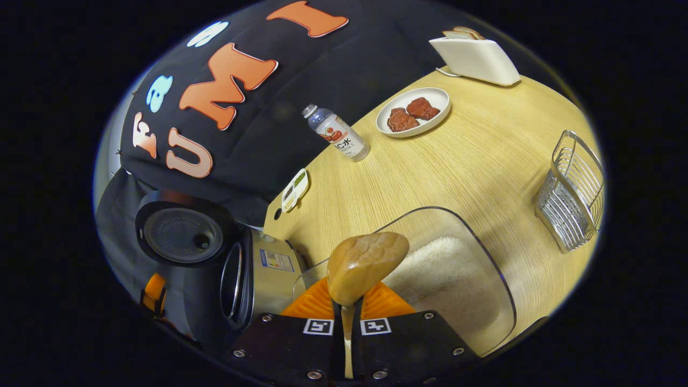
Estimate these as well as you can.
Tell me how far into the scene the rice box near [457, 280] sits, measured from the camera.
14.9 cm
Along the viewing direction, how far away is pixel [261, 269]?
22.7 cm
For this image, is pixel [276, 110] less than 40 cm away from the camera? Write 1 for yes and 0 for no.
0
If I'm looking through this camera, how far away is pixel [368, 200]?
33.8 cm
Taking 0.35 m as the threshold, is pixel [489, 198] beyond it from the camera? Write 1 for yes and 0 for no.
0
